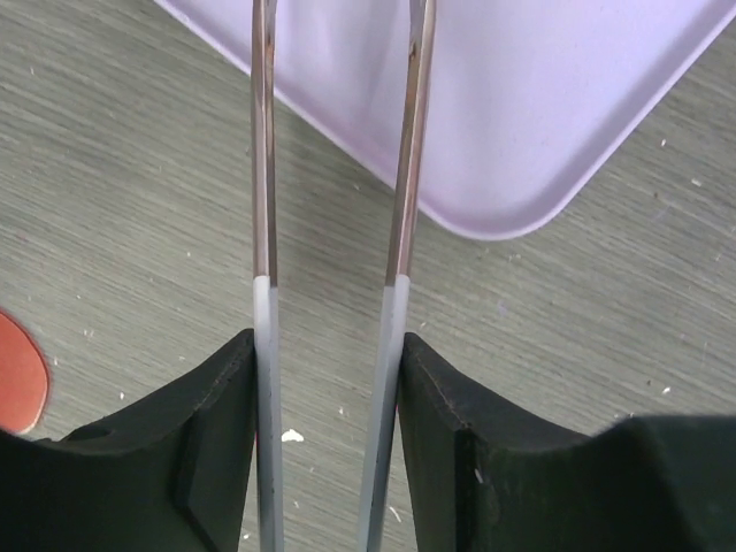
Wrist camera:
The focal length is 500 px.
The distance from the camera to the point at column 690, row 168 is 20.6 centimeters.
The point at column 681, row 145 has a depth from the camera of 20.4 centimeters.
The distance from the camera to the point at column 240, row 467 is 11.5 centimeters.
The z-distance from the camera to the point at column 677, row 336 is 22.2 centimeters.
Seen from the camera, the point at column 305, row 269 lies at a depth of 21.4 centimeters.
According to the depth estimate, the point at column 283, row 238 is 21.1 centimeters from the camera.
